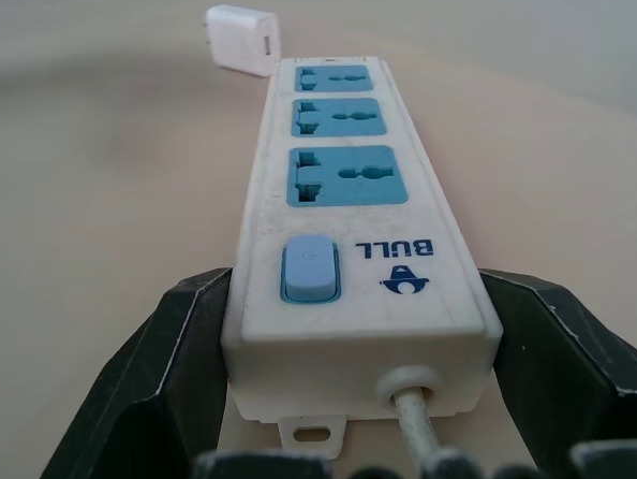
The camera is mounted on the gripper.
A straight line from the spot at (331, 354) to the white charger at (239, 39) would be 23.0 cm long.
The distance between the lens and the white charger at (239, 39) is 25.3 cm.
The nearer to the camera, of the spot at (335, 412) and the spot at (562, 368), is the spot at (562, 368).
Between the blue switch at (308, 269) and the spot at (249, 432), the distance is 5.3 cm.
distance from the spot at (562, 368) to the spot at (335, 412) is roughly 4.6 cm
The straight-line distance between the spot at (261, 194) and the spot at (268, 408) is 5.2 cm.
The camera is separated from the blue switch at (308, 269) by 8.4 cm.
